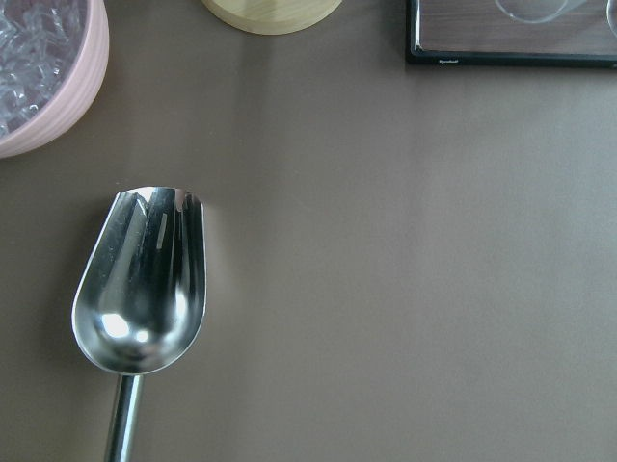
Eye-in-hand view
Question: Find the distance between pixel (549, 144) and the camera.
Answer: 38.3 cm

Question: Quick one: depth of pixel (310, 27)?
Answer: 38.9 cm

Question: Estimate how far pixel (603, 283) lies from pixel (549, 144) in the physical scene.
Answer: 12.6 cm

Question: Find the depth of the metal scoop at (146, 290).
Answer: 35.3 cm

